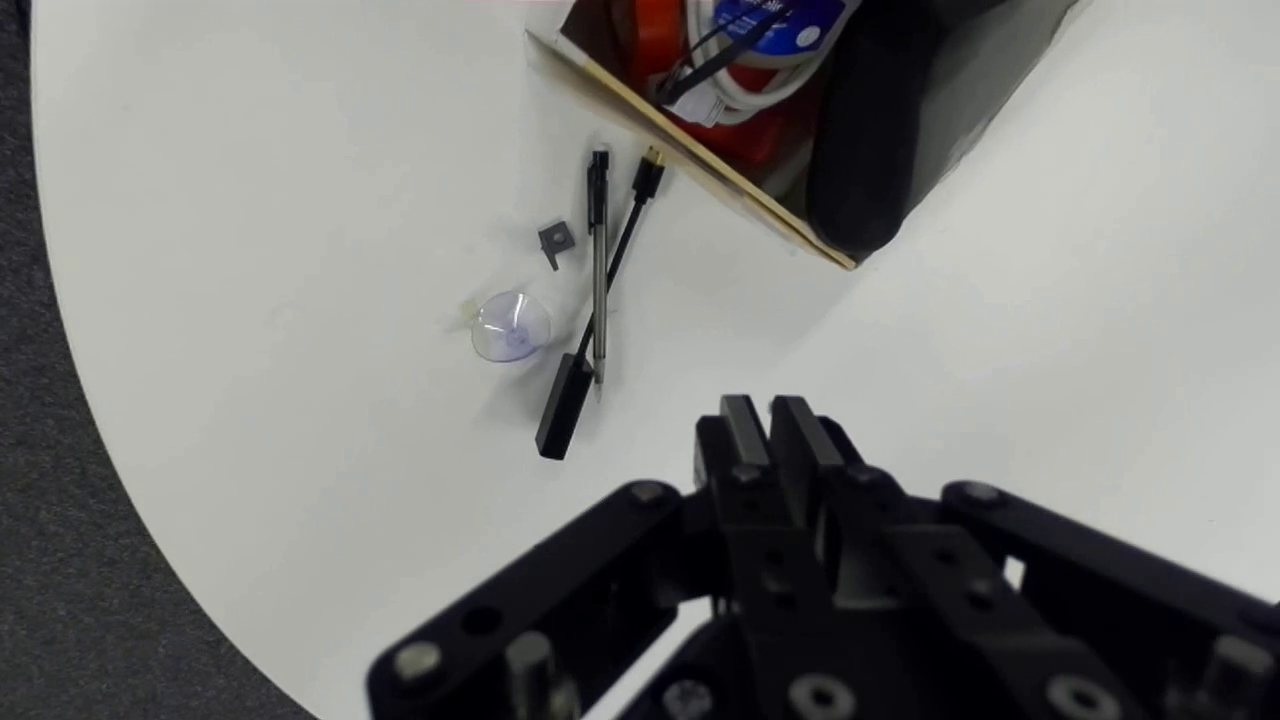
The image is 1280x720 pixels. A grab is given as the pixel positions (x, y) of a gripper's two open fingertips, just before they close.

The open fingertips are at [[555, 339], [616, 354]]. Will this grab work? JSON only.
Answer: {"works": false, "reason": "slips"}

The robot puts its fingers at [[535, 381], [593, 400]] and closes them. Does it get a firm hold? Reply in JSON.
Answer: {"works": true}

